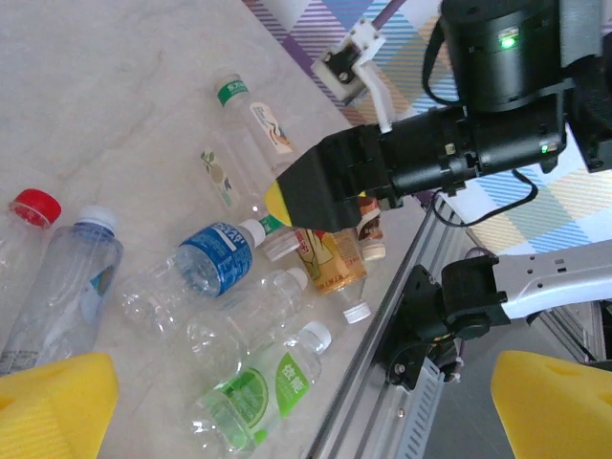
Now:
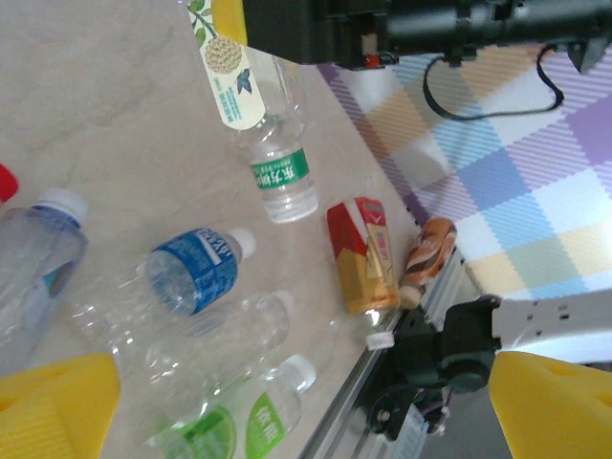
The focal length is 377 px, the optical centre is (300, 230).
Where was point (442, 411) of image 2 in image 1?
[456, 361]
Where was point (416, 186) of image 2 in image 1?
hidden
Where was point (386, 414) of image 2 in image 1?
[402, 367]
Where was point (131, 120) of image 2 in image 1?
[139, 140]
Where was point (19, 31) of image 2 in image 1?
[36, 80]
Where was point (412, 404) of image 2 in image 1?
[426, 358]
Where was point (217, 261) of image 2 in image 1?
[233, 248]
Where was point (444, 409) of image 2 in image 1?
[457, 359]
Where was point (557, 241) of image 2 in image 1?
[545, 191]
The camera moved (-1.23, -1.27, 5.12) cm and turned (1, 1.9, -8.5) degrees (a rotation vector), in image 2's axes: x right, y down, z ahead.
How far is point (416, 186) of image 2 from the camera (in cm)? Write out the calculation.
In image 1: hidden, so can't triangulate
Depth ~ 71.9 cm
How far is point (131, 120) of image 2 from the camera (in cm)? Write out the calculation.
In image 1: (139, 140)
Lens distortion: small
Without the rotation = (139, 140) rotated by (-1, -1.9, 8.5) degrees = (140, 122)
Shift in x = 140 - 131 = 9 px, too small to triangulate
Depth ~ 36.9 cm
